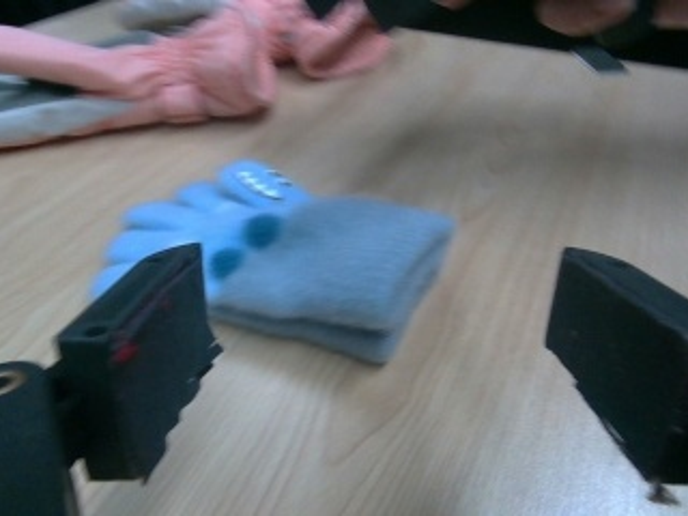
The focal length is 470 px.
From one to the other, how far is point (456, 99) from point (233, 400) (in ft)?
0.81

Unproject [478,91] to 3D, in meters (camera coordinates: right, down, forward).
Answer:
(0.092, -0.114, 0.320)

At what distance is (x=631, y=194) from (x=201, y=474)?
0.23m

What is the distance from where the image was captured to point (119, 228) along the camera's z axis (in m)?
0.22

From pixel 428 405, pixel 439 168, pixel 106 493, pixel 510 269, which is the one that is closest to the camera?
pixel 106 493

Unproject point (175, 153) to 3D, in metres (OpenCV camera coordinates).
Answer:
(-0.097, -0.060, 0.267)

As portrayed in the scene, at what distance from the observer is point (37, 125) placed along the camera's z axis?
0.26 metres

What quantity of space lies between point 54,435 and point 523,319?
15.6 cm

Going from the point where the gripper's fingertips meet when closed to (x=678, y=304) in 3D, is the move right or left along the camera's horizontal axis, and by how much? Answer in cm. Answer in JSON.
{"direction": "right", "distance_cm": 4.5}

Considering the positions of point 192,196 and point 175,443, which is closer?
point 175,443

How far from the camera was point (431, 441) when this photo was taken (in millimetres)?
140

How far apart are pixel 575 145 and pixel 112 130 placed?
277 mm

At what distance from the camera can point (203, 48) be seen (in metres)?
0.27

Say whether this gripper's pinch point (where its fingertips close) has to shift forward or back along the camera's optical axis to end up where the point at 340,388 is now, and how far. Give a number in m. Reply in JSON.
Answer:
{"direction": "forward", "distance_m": 0.040}

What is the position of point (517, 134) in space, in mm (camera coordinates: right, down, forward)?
(102, -73, 276)

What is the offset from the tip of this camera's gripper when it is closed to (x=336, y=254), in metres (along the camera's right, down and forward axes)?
(-0.010, -0.009, 0.049)

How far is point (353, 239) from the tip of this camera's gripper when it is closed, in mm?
53

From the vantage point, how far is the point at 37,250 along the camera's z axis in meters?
0.21

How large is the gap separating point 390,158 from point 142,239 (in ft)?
0.45

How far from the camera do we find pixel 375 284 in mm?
151

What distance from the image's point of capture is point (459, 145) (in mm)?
267

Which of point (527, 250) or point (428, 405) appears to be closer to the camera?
point (428, 405)

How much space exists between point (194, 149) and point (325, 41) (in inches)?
4.72

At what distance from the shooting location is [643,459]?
7.3 centimetres

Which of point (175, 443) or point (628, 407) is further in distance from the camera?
point (175, 443)

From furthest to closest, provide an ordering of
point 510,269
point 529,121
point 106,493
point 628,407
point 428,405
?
point 529,121
point 510,269
point 428,405
point 106,493
point 628,407

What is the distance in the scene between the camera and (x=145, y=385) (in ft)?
0.24
